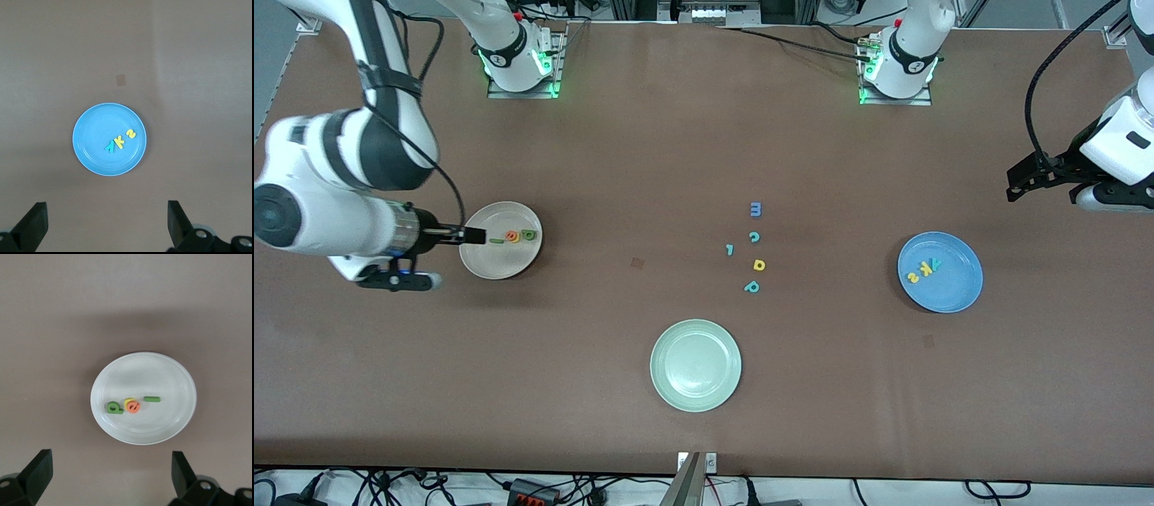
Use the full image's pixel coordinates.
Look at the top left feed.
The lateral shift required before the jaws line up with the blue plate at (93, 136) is 0.07 m left.
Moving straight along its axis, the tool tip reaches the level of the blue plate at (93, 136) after 0.40 m.
